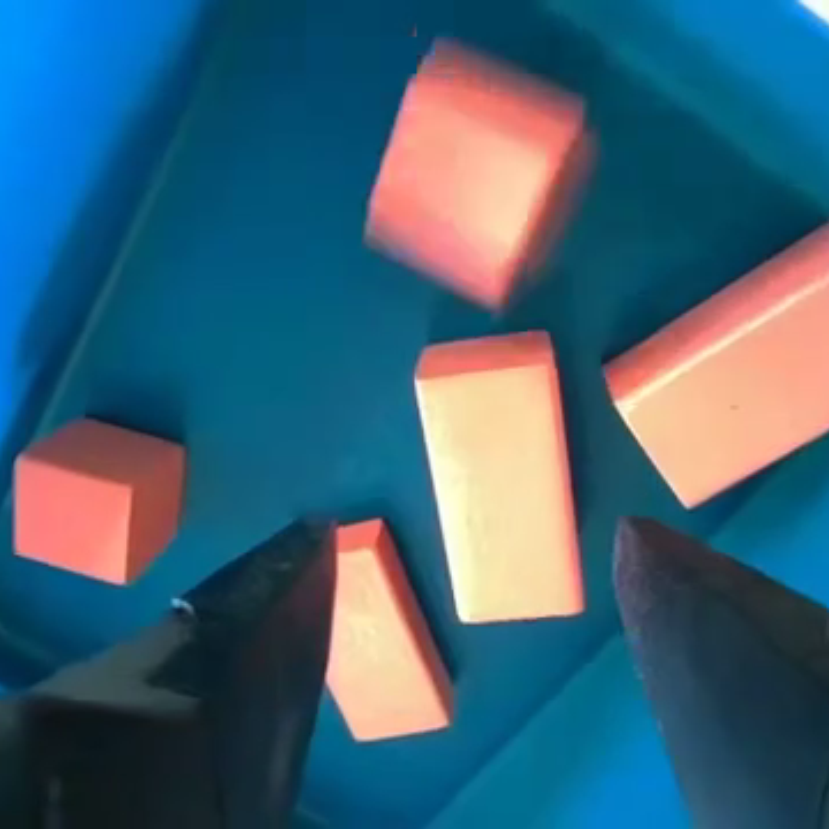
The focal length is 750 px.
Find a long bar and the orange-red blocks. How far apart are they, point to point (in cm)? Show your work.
Long bar: pixel (784, 355), depth ≈ 14.5 cm
Orange-red blocks: pixel (491, 475), depth ≈ 16.0 cm
Difference across the image ≈ 6.1 cm
Depth difference = 16.0 − 14.5 = 1.5 cm
Total distance = √(difference across the image² + depth difference²) = √(6.1² + 1.5²) = 6.3 cm
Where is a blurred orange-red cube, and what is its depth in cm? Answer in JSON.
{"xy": [475, 166], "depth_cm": 13.7}
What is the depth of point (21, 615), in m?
0.230
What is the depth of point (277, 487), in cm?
20.5
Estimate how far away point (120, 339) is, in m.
0.195
